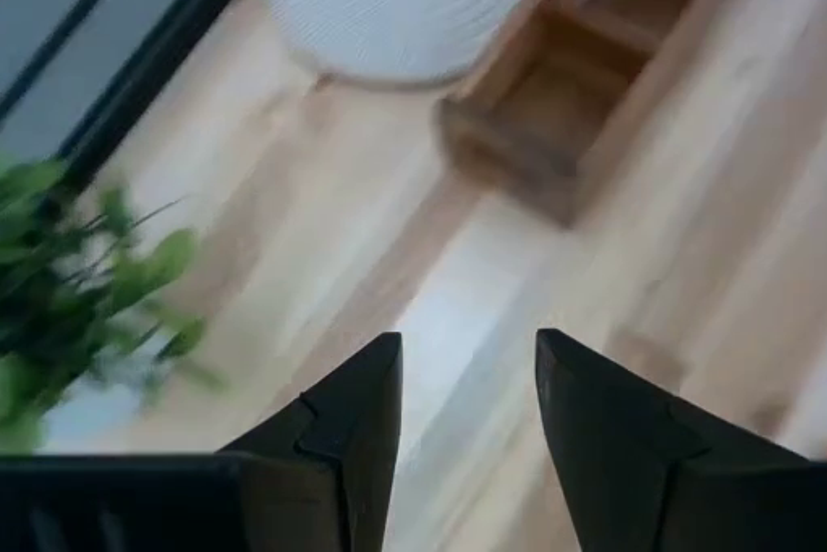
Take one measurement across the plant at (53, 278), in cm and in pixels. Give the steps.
Real size ≈ 9.3 cm
Edges: (53, 161), (53, 405)
Apparent size = 405 − 161 = 244 px
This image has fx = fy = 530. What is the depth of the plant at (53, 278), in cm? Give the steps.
Distance = focal length × real size / apparent size = 530 × 9.3 / 244 = 20.2 cm
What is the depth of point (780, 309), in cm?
24.3
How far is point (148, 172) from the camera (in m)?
0.33
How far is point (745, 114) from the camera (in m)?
0.27
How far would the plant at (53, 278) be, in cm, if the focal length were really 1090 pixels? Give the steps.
Distance = focal length × real size / apparent size = 1090 × 9.3 / 244 = 41.5 cm
